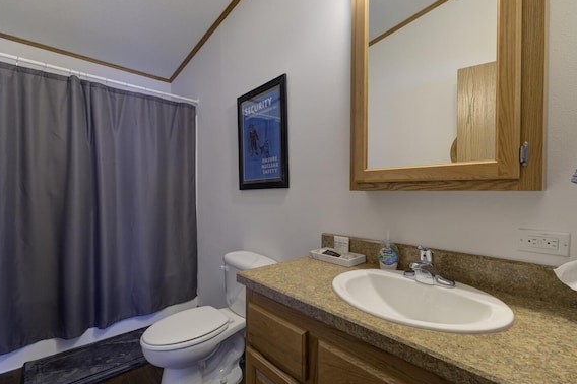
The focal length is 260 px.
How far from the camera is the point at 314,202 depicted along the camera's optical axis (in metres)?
1.43

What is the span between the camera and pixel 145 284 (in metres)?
2.15

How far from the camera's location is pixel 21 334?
1.69 metres

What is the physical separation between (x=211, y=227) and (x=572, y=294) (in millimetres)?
2135

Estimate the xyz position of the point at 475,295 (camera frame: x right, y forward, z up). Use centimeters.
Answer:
(57, 80, -32)

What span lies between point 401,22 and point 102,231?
2271 mm

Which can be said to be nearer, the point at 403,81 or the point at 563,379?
the point at 563,379

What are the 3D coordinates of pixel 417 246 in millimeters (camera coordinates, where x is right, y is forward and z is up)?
(509, 1040, -216)

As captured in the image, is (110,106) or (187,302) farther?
(187,302)

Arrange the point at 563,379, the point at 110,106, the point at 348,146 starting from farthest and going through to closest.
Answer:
the point at 110,106 → the point at 348,146 → the point at 563,379

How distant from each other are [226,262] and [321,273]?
94 cm

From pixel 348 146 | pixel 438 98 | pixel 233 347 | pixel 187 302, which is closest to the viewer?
pixel 438 98

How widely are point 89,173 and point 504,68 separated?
242 centimetres

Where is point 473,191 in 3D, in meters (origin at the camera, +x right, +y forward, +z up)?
(0.64, 0.92, 0.00)

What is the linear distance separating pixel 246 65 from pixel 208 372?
207 cm

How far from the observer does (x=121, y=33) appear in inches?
81.2

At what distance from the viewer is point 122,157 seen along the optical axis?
209cm

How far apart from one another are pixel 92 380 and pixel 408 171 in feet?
7.15

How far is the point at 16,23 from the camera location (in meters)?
1.88

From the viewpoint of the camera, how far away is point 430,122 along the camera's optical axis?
1009 millimetres

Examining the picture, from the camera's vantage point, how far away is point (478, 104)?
0.86m

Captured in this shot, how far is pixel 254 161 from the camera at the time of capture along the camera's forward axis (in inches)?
70.6

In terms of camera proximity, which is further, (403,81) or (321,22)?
(321,22)
